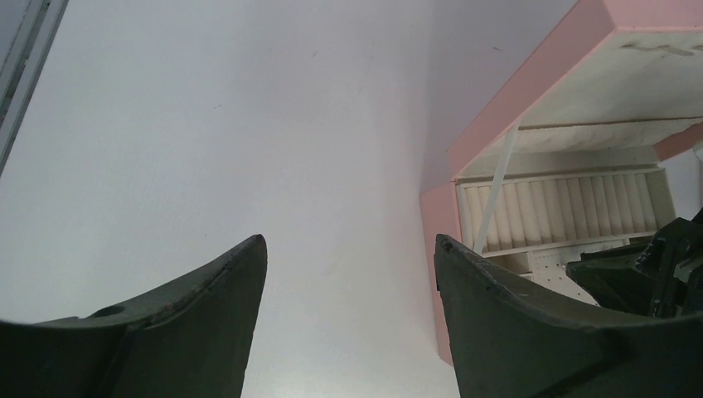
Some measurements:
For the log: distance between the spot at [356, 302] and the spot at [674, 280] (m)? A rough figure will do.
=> roughly 0.24 m
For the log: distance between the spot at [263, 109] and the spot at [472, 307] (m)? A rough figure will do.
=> roughly 0.32 m
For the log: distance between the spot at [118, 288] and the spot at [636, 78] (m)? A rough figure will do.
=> roughly 0.43 m
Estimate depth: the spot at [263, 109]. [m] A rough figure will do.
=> roughly 0.37 m
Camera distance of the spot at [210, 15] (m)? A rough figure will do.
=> roughly 0.37 m
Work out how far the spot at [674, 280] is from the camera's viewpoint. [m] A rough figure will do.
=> roughly 0.21 m
